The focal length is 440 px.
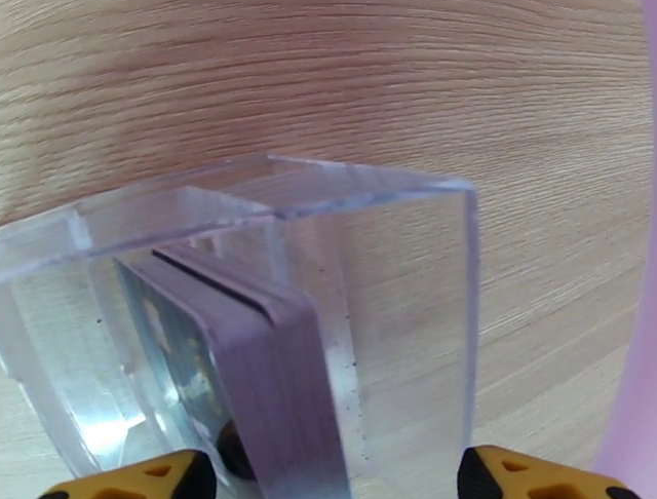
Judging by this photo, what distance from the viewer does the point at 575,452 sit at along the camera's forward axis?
9.06 inches

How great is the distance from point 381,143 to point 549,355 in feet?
0.44

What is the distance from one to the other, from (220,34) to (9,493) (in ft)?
0.66

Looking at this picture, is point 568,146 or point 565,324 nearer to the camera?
point 568,146

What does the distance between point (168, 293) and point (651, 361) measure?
33.3cm

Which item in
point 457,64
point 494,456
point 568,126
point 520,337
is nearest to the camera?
point 494,456

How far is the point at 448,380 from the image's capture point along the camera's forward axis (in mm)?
165

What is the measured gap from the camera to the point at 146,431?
13.2cm

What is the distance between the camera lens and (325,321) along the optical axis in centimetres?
14.1

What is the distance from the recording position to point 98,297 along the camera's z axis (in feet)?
0.38

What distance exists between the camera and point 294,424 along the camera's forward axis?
0.07 meters

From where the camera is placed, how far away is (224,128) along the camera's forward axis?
114mm

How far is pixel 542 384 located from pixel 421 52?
0.17 m

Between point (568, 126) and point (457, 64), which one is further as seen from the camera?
point (568, 126)

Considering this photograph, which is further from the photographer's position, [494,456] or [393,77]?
[393,77]

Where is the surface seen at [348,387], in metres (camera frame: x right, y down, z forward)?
(0.007, 0.050, 0.152)

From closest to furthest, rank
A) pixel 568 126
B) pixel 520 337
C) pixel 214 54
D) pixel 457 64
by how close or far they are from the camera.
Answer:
pixel 214 54 → pixel 457 64 → pixel 568 126 → pixel 520 337

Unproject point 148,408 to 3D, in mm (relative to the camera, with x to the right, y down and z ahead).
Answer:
(-60, 52, 128)

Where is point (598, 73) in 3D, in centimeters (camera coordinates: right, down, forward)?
(11.7, -7.7, 14.7)

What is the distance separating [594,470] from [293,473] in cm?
36.4

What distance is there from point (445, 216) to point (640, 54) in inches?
5.67

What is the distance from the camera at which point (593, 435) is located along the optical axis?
233 millimetres

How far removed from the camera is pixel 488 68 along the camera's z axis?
132 mm
